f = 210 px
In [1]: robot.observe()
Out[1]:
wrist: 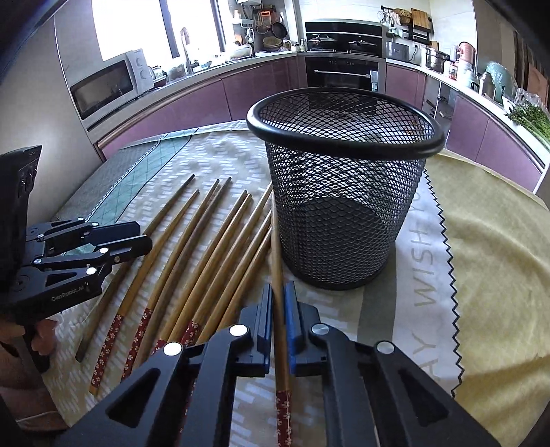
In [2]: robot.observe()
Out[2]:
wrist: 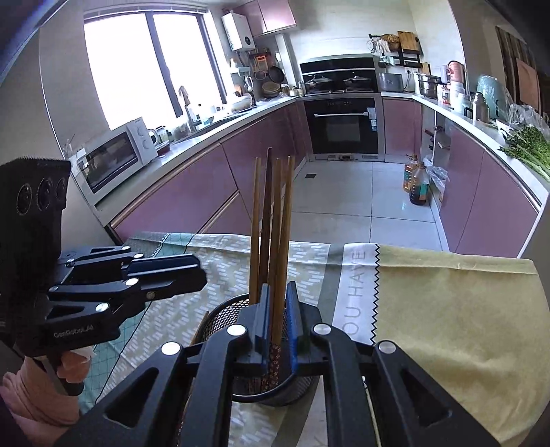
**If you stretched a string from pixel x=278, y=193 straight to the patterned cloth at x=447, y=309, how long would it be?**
~23.9 cm

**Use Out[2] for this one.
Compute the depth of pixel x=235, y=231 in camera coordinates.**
~124.9 cm

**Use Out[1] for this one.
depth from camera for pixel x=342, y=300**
~12.2 cm

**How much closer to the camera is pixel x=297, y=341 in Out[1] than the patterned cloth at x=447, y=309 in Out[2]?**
10.8 cm

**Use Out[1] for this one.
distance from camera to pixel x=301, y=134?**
~5.9 cm

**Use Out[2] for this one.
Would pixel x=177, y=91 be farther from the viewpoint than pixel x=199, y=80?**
no

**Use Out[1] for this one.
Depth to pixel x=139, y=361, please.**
~10.3 cm

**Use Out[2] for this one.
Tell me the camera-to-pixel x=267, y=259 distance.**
~15.1 cm

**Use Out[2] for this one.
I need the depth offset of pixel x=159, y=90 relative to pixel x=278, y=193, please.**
~106.0 cm

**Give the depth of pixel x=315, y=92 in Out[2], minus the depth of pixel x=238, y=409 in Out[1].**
181.0 cm

